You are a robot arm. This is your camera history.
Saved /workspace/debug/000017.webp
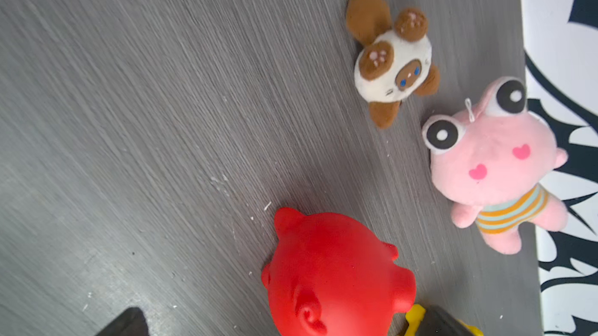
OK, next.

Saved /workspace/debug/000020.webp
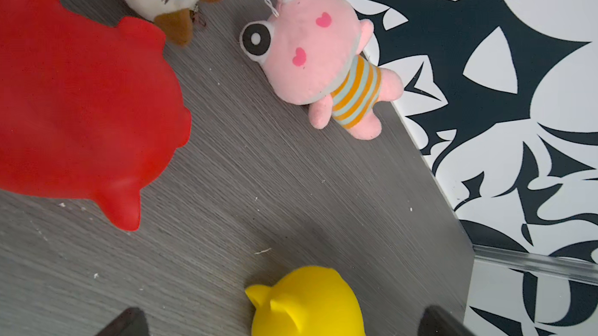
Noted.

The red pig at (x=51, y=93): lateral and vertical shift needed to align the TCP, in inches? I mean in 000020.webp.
4 inches left / 2 inches up
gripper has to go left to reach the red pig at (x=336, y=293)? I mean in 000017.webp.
No
